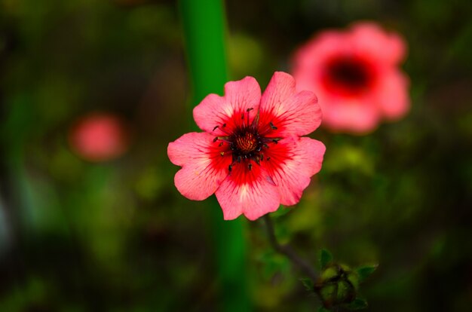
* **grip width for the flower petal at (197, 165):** 10 mm
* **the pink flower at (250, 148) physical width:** 25 mm
